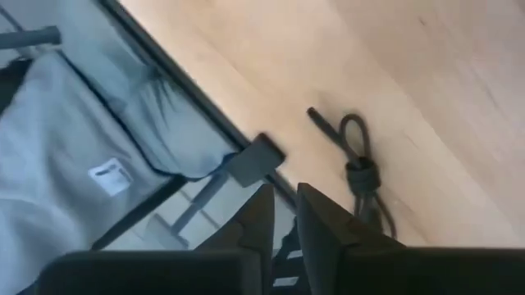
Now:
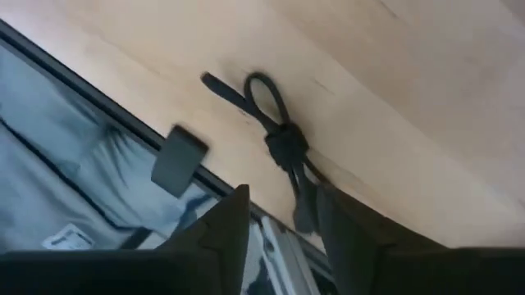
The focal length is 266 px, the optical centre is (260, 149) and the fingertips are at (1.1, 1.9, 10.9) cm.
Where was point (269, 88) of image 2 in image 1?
[362, 131]
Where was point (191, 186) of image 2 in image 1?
[258, 181]
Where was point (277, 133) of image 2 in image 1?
[359, 169]
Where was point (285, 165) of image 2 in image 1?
[357, 192]
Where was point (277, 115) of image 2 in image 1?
[361, 151]
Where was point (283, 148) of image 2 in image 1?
[361, 181]
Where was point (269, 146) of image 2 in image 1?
[348, 174]
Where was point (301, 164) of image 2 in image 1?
[371, 196]
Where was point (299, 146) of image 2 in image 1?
[375, 182]
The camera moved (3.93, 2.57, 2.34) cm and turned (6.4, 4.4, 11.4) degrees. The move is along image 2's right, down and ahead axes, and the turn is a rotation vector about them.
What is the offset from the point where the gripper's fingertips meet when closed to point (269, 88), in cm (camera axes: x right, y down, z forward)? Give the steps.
Match in image 1: (362, 131)
Lens distortion: small
Corrected for the turn = (362, 131) rotated by (-6.4, -4.4, -11.4) degrees = (336, 143)
Parallax in x = 336 − 269 = 67 px
Pixels from centre = 336 − 260 = 76 px
Depth = (focal length × move right − pixels from centre × move ahead) / parallax = (266 × 3.93 − 76 × 2.34) / 67 = (1045.38 − 177.84) / 67 = 867.54 / 67 = 12.9 cm
Right of the camera = (x − centre x) × depth / focal length = (269 − 260) × 12.9 / 266 = 0.4 cm
Down from the camera = (y − centre y) × depth / focal length = (88 − 149) × 12.9 / 266 = -3.0 cm
Offset = (right, down, depth) − fingertips = (0.4, -3.0, 12.9) − (1.1, 1.9, 10.9) = (-0.7, -4.9, 2.0) cm
Would closing now pinch that exact spot? no
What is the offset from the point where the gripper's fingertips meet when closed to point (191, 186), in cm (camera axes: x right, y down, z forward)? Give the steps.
Match in image 1: (258, 181)
Lens distortion: small
Corrected for the turn = (258, 181) rotated by (-6.4, -4.4, -11.4) degrees = (247, 213)
Parallax in x = 247 − 191 = 56 px
Pixels from centre = 247 − 260 = -13 px
Depth = (focal length × move right − pixels from centre × move ahead) / parallax = (266 × 3.93 − (-13) × 2.34) / 56 = (1045.38 − (-30.42)) / 56 = 1075.8 / 56 = 19.2 cm
Right of the camera = (x − centre x) × depth / focal length = (191 − 260) × 19.2 / 266 = -5.0 cm
Down from the camera = (y − centre y) × depth / focal length = (186 − 149) × 19.2 / 266 = 2.7 cm
Offset = (right, down, depth) − fingertips = (-5.0, 2.7, 19.2) − (1.1, 1.9, 10.9) = (-6.1, 0.8, 8.3) cm
Would closing now pinch that exact spot? no
